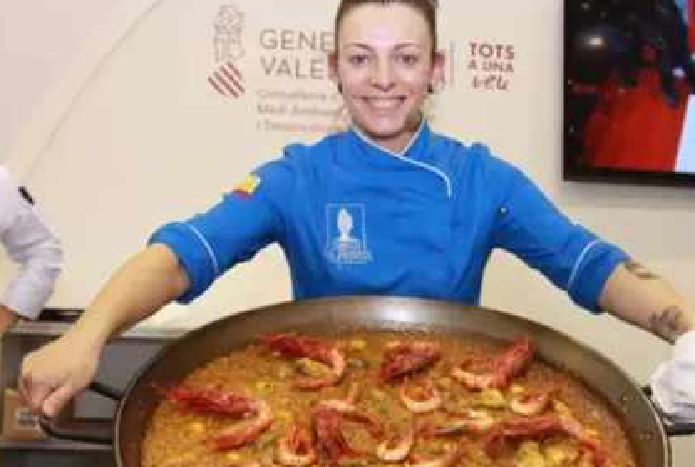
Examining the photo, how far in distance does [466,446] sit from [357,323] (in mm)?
305

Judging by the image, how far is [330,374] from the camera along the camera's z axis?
1.32 m

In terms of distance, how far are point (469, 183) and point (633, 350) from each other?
2.93 meters

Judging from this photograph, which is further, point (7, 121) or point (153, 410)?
point (7, 121)

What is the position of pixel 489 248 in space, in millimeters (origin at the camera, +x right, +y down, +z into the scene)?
(269, 29, 1548)

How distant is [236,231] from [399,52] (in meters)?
0.41

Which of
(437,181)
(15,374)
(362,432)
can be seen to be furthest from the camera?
(15,374)

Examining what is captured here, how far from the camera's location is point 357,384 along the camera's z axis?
1315 millimetres

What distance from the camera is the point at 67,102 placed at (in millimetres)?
3908

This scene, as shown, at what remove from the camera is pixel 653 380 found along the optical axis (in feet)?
3.95

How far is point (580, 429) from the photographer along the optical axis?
1.21 m

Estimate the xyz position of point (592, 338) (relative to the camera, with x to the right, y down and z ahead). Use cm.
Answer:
(124, 53, 411)

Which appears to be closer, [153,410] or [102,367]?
[153,410]

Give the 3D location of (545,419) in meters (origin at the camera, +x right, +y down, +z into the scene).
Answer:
(0.30, 0.28, 1.23)

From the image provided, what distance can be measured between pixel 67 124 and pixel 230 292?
42.5 inches

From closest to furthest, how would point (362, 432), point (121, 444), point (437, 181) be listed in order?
point (121, 444) < point (362, 432) < point (437, 181)

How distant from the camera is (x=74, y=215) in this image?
3.91 meters

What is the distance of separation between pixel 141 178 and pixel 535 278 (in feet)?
6.38

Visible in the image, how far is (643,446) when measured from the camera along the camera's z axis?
1124 millimetres

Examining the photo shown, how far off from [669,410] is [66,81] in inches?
135

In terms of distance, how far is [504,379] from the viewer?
4.28 ft

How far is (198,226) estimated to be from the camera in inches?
53.6

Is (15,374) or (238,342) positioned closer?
(238,342)
